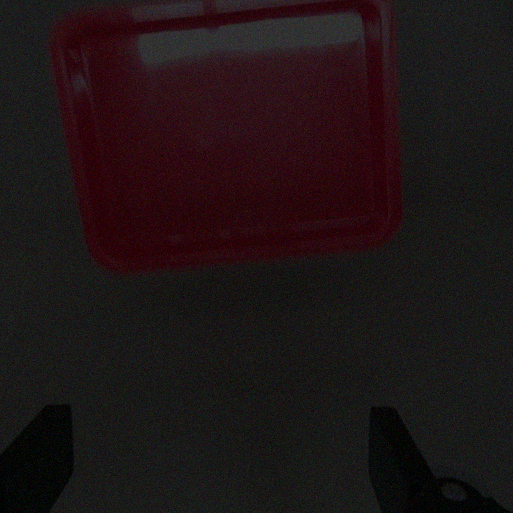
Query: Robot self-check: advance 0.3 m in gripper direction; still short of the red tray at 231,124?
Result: Yes
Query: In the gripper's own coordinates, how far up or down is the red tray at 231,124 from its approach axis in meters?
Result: Up by 0.137 m
